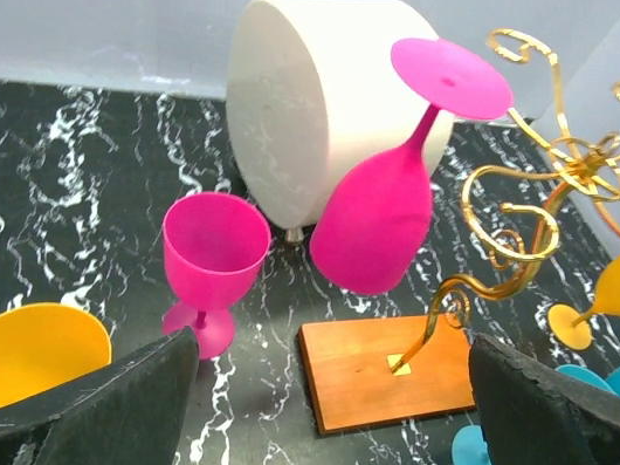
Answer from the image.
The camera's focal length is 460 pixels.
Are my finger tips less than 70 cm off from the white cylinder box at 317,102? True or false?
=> true
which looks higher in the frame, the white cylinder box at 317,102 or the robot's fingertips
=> the white cylinder box at 317,102
